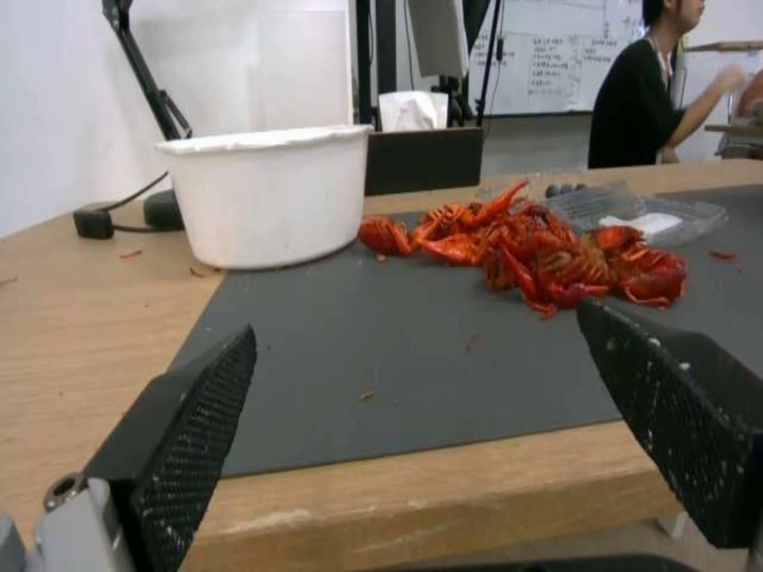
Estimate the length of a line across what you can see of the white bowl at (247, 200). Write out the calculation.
Real size ≈ 17.9 cm
Opposite edges: (180, 207), (363, 190)
Apparent size = √((363 - 180)² + (207 - 190)²) = 184 px
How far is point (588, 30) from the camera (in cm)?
240.1
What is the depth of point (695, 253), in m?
0.356
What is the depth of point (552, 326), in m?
0.253
